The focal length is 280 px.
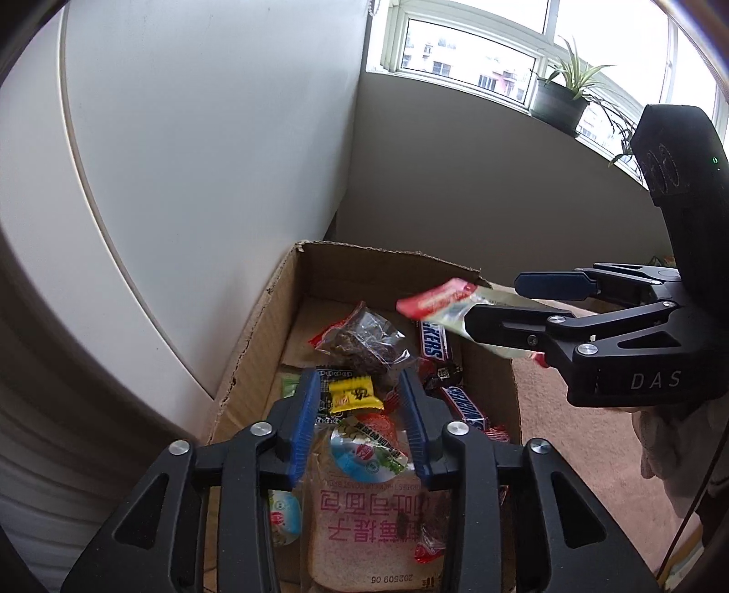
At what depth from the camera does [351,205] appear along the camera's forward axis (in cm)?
73.0

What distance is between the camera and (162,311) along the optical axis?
0.130 metres

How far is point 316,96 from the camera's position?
0.288 meters

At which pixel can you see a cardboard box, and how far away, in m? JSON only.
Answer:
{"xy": [255, 338], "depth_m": 0.166}

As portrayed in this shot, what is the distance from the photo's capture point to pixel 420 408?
3.34 inches

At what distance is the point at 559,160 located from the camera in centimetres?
50.7

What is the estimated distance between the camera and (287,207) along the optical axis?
12.12 inches

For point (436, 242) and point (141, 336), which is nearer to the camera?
point (141, 336)

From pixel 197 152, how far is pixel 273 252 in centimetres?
17.2

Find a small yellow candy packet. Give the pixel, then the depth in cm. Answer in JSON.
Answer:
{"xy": [354, 396], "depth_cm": 17.9}

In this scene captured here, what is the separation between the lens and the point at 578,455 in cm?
17.6

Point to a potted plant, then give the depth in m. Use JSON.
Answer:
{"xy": [558, 101], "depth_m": 0.407}

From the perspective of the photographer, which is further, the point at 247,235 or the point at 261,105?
the point at 247,235

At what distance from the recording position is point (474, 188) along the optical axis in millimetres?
627

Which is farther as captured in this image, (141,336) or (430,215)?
(430,215)

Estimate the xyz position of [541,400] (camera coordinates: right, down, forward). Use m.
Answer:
(0.174, 0.093, 0.215)

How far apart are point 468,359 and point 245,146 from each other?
0.817ft

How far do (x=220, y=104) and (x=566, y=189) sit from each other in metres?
0.791

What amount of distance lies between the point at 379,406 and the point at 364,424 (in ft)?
0.089

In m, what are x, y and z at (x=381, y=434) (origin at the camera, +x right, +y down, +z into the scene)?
(0.012, 0.070, 0.139)
